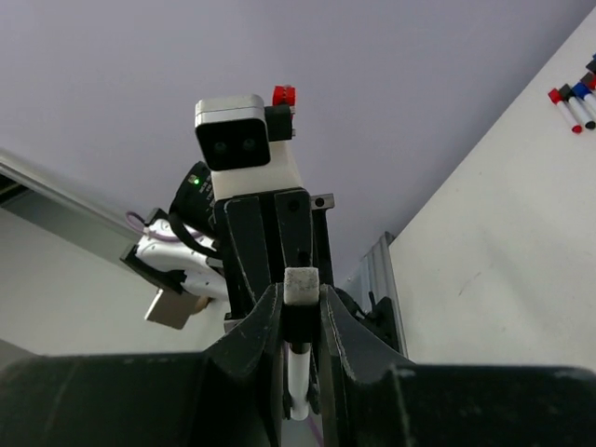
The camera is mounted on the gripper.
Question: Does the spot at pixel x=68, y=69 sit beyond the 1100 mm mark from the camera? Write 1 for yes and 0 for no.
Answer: 0

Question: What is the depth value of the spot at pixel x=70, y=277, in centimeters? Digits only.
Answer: 246.7

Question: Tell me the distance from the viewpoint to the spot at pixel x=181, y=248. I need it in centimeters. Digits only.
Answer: 46.0

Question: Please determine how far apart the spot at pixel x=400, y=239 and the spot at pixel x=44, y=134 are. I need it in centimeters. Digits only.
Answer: 76.9

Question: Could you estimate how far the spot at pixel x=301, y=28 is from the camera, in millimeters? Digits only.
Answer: 612

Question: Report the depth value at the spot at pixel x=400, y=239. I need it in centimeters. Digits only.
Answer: 73.1

